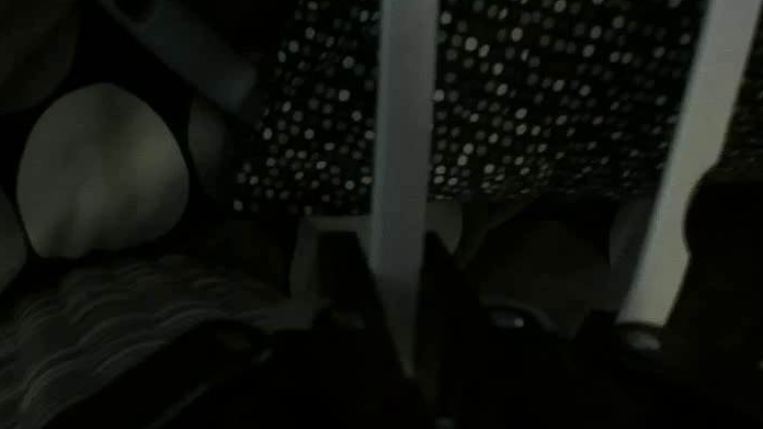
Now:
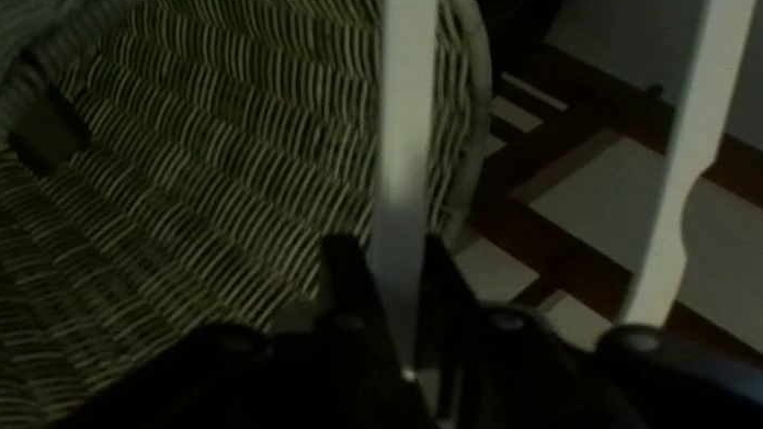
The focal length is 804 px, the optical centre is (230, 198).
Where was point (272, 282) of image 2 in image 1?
out of view
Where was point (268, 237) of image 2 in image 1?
out of view
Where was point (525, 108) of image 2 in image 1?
out of view
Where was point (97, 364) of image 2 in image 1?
out of view
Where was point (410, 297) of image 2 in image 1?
on the gripper
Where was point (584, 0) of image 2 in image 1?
out of view
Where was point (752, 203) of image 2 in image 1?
out of view
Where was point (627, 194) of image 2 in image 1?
out of view
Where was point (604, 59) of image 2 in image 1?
out of view
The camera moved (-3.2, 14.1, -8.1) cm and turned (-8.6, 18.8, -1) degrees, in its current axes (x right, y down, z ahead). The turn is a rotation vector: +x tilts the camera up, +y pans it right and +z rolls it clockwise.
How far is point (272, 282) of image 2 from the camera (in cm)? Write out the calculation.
In image 1: out of view, so can't triangulate
Depth ≈ 44.7 cm
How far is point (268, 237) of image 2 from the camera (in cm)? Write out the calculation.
In image 1: out of view, so can't triangulate
Depth ≈ 45.4 cm
